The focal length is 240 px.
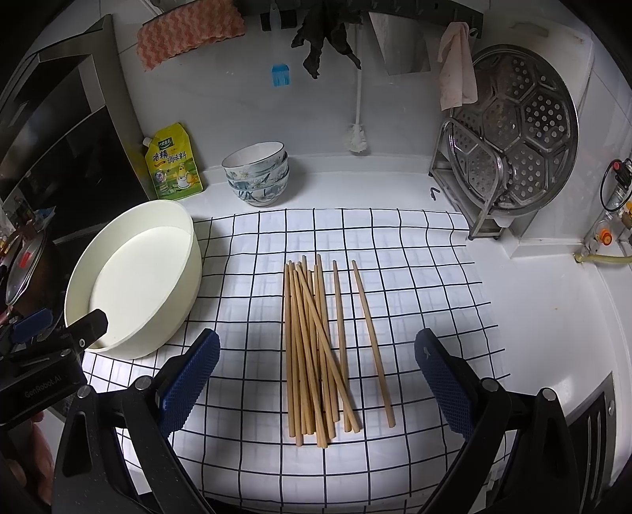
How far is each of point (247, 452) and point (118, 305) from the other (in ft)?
0.994

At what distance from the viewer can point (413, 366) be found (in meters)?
0.265

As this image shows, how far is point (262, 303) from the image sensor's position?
0.325 metres

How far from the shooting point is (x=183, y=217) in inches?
13.88

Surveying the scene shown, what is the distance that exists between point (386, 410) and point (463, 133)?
0.487 metres

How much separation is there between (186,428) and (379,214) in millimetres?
416

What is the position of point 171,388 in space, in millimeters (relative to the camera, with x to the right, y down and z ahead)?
(-49, 40, 64)

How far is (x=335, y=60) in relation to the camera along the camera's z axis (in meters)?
0.321

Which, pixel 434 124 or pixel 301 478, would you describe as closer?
pixel 301 478

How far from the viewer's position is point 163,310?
243 millimetres

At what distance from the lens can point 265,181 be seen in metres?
0.382

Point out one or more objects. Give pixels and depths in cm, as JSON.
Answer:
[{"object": "white black-grid cloth", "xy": [414, 284], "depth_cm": 33.4}]

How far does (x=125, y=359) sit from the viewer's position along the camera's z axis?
266 mm

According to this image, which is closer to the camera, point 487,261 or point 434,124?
point 487,261

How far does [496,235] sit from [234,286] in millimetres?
478

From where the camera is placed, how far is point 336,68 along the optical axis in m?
0.335

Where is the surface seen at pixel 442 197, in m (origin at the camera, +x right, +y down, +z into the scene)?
(0.270, -0.156, 0.459)

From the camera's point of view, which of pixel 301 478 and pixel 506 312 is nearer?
pixel 301 478
